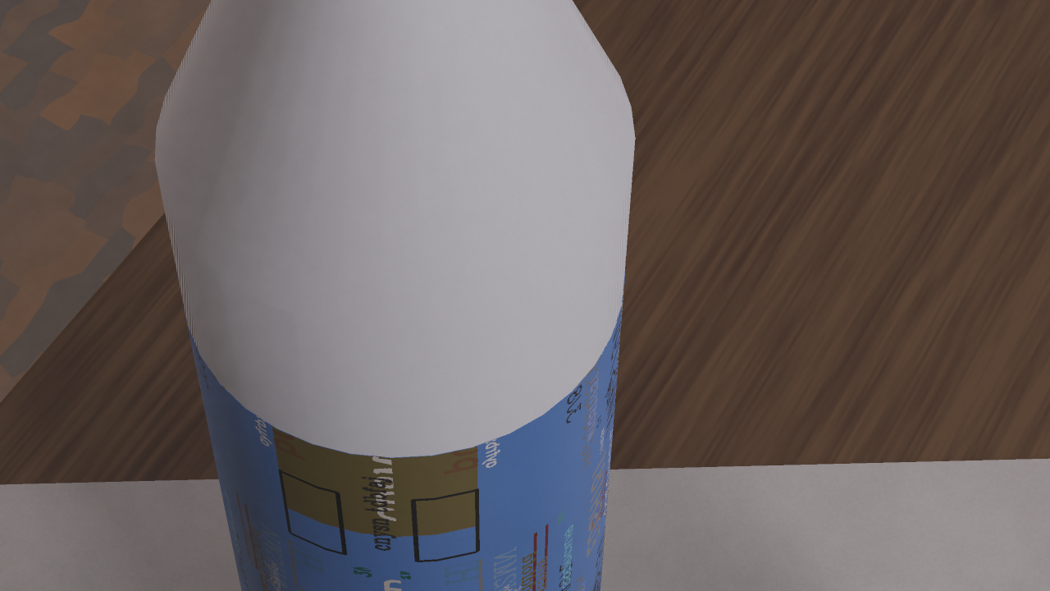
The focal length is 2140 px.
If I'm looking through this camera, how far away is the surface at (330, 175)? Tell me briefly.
Maybe 0.304 m.

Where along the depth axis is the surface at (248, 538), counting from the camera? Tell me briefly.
It's 0.395 m away.

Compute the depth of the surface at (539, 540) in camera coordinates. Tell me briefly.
0.384 m from the camera.

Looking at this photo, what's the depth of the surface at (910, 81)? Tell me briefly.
Roughly 0.596 m from the viewpoint.

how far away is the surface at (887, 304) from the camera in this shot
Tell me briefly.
Roughly 0.551 m from the viewpoint.

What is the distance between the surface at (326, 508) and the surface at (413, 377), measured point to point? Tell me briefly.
It comes to 0.046 m.

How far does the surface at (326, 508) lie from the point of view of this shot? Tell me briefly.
It's 0.362 m away.

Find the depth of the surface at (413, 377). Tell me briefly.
The surface at (413, 377) sits about 0.327 m away.

